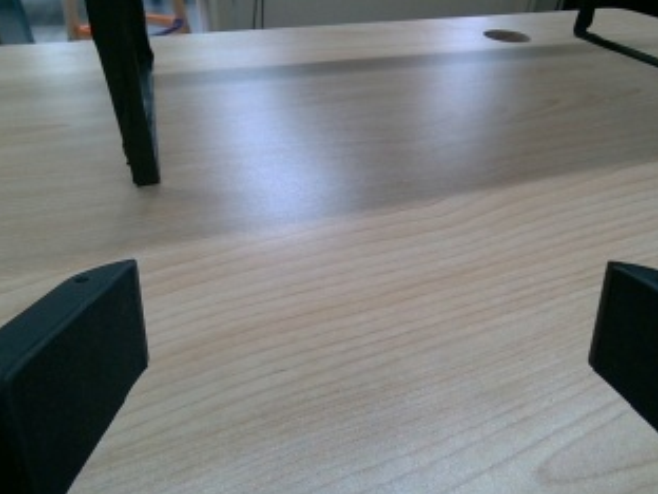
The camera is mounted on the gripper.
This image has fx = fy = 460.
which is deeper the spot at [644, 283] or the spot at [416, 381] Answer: the spot at [416, 381]
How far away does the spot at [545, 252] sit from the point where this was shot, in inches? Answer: around 8.5 in
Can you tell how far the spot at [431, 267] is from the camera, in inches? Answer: around 8.1 in
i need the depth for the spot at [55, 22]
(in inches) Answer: around 98.4 in
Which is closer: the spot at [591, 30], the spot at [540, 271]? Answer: the spot at [540, 271]
